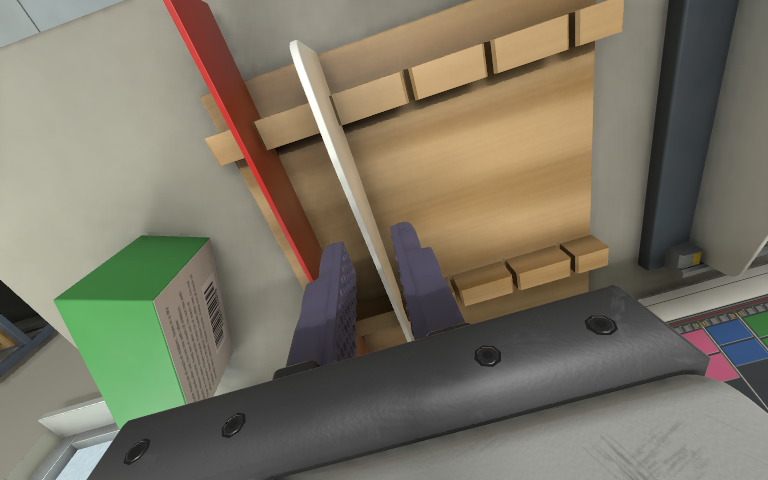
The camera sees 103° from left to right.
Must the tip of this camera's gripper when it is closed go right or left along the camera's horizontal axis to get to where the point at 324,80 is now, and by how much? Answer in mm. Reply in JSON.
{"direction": "left", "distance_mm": 25}

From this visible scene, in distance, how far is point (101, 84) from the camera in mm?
168

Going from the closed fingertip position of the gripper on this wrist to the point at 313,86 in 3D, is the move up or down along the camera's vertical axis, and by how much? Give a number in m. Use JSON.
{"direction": "up", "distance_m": 0.061}

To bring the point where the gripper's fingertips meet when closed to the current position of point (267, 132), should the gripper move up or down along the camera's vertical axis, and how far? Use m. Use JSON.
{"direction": "up", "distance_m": 0.061}

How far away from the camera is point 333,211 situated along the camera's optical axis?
0.673ft

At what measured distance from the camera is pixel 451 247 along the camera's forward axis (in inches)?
8.89

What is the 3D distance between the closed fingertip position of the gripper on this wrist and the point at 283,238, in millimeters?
86

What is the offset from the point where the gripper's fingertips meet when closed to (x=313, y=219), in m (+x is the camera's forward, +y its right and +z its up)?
(0.054, -0.041, 0.019)

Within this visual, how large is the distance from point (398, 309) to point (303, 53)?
0.14 m

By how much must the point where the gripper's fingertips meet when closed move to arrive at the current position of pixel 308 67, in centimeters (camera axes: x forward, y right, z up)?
(-3.7, -2.2, 7.0)

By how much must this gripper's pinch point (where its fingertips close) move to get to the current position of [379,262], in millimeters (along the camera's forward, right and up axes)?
(7, 3, -7)

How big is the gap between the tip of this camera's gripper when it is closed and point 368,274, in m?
0.08

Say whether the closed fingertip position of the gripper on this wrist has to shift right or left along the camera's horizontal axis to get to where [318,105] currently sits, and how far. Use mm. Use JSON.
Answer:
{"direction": "left", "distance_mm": 18}

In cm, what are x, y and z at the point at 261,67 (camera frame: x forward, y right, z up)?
(17.1, -6.8, 9.6)

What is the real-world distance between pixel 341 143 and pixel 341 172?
0.102 ft

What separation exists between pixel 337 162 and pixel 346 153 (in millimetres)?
39

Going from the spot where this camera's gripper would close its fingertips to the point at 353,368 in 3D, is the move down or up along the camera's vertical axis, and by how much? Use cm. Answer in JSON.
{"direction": "down", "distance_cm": 2.1}

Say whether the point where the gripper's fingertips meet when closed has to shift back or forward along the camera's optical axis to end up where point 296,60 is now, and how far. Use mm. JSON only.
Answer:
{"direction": "back", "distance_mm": 48}

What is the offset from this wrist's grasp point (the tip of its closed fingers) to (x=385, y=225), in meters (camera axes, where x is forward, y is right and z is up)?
(0.061, 0.007, 0.015)

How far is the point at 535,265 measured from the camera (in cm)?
22.0
